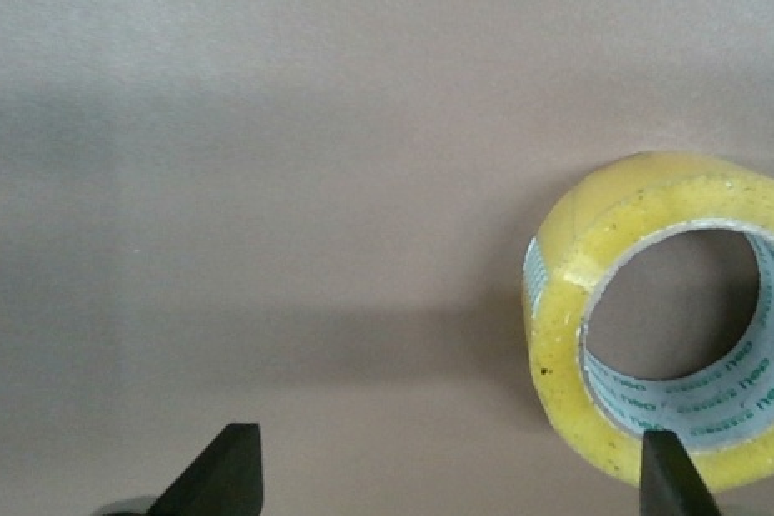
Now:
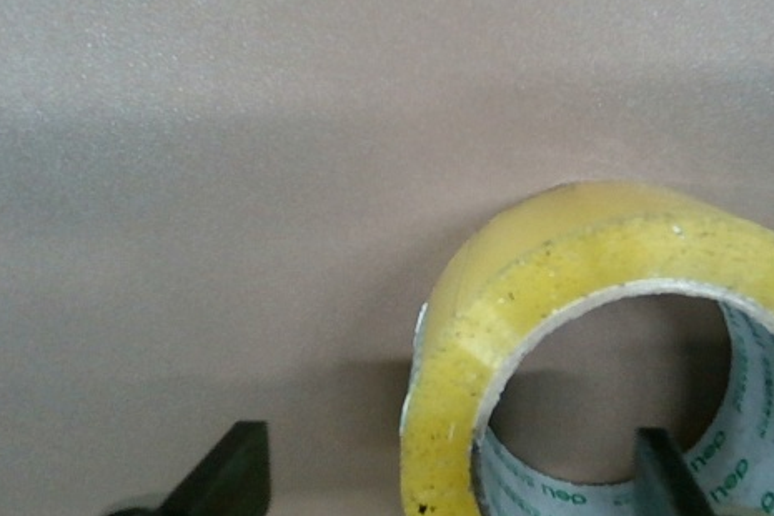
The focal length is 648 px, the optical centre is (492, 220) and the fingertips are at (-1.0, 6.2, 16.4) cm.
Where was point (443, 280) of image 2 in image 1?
[552, 219]
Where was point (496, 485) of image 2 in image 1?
[588, 365]
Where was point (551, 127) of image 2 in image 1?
[634, 110]
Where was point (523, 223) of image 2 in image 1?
[615, 178]
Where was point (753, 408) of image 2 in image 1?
out of view
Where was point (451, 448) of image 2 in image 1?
[566, 329]
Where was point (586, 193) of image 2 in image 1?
[659, 159]
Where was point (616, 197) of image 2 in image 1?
[682, 162]
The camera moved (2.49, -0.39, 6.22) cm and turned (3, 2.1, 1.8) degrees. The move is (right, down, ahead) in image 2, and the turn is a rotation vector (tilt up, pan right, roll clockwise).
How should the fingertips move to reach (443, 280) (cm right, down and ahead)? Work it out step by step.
Match in image 1: (552, 219)
Lens distortion: small
Without the rotation = (552, 219) rotated by (-3, -2.1, -1.8) degrees = (529, 251)
Disparity in x = 529 − 443 = 86 px
Pixels from centre = 529 − 492 = 37 px
Depth = (focal length × move right − pixels from centre × move ahead) ÷ disparity = (648 × 2.49 − 37 × 6.22) ÷ 86 = (1613.52 − 230.14) ÷ 86 = 1383.38 ÷ 86 = 16.1 cm
Right of the camera = (x − centre x) × depth ÷ focal length = (443 − 492) × 16.1 ÷ 648 = -1.2 cm
Down from the camera = (y − centre y) × depth ÷ focal length = (280 − 220) × 16.1 ÷ 648 = 1.5 cm
Offset = (right, down, depth) − fingertips = (-1.2, 1.5, 16.1) − (-1.0, 6.2, 16.4) = (-0.2, -4.7, -0.3) cm
If I closed now, would that point be between the fingertips? no
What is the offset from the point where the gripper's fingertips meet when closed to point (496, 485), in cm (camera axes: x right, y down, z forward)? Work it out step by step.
Match in image 1: (588, 365)
Lens distortion: small
Without the rotation = (588, 365) rotated by (-3, -2.1, -1.8) degrees = (570, 398)
Disparity in y = 398 − 485 = -87 px
Pixels from centre = 398 − 220 = 178 px
Depth = (focal length × move down − pixels from centre × move ahead) ÷ disparity = (648 × (-0.39) − 178 × 6.22) ÷ (-87) = (-252.72 − 1107.16) ÷ (-87) = -1359.88 ÷ (-87) = 15.6 cm
Right of the camera = (x − centre x) × depth ÷ focal length = (496 − 492) × 15.6 ÷ 648 = 0.1 cm
Down from the camera = (y − centre y) × depth ÷ focal length = (485 − 220) × 15.6 ÷ 648 = 6.4 cm
Offset = (right, down, depth) − fingertips = (0.1, 6.4, 15.6) − (-1.0, 6.2, 16.4) = (1.1, 0.2, -0.8) cm
If I closed now, would that point be between the fingertips? yes
